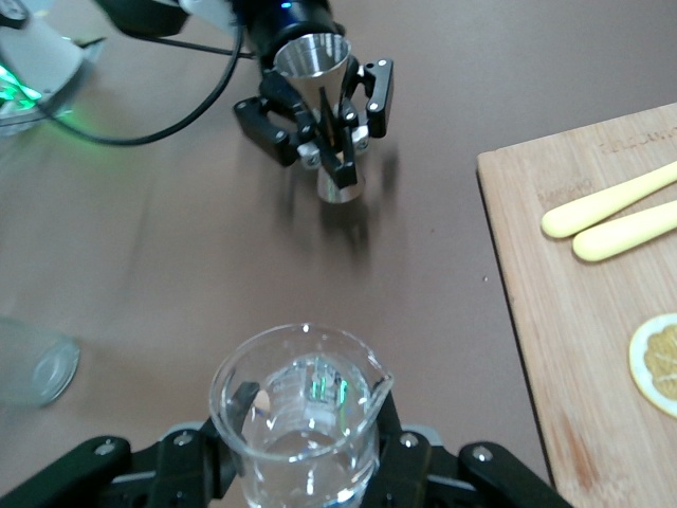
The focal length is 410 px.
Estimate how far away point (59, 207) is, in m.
0.552
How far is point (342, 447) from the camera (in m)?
0.105
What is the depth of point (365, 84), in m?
0.306
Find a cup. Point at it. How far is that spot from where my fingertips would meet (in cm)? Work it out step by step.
Where the fingertips would meet: at (314, 404), depth ≈ 16.4 cm
Cup: at (297, 397), depth ≈ 13.6 cm
Forward = object depth - fingertip depth = 13.6 - 16.4 = -2.8 cm
Right of the fingertips ≈ -0.4 cm
Down from the fingertips ≈ -1.3 cm
Distance = √(forward² + right² + down²) = √((-2.8)² + (-0.4)² + (-1.3)²) = 3.1 cm
